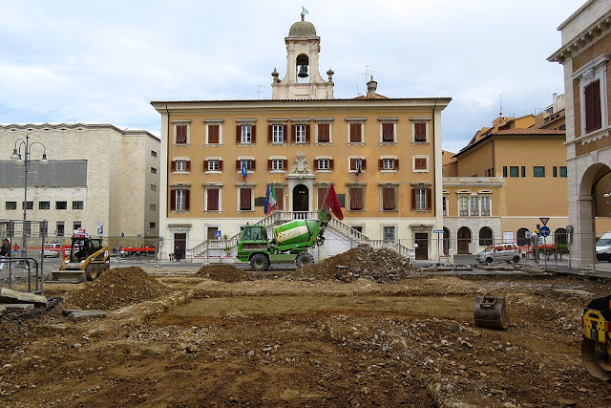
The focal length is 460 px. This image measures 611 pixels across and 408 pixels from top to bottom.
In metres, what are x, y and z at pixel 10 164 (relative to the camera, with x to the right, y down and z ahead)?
(-32.26, -4.27, 50.75)

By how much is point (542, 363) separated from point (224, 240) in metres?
27.7

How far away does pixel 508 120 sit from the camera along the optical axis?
58.7m

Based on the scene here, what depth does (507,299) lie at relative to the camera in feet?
50.4

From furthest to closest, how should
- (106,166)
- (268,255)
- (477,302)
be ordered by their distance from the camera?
(106,166)
(268,255)
(477,302)

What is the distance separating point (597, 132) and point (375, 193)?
1777 cm

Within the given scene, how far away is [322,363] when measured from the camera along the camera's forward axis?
7.60m

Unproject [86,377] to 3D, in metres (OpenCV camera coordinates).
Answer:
(-3.29, 2.61, 6.99)

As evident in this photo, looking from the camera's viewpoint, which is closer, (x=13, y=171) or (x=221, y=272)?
(x=221, y=272)

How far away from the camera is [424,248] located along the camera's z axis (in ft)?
122

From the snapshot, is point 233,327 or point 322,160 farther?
point 322,160

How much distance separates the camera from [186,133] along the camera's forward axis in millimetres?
38531

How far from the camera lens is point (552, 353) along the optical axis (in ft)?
27.3

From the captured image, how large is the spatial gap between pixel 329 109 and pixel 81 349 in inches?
1254

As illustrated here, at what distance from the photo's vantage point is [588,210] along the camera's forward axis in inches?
941

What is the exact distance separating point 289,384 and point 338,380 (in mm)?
712

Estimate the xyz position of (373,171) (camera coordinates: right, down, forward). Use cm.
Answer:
(556, -264, 3784)

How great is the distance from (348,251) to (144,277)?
11.7 metres

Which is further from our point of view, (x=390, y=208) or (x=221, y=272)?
(x=390, y=208)

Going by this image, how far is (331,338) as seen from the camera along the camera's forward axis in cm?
920

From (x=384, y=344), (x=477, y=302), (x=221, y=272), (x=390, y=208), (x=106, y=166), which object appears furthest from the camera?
(x=106, y=166)

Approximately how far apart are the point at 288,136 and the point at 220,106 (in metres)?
6.15

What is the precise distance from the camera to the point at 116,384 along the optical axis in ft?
21.7
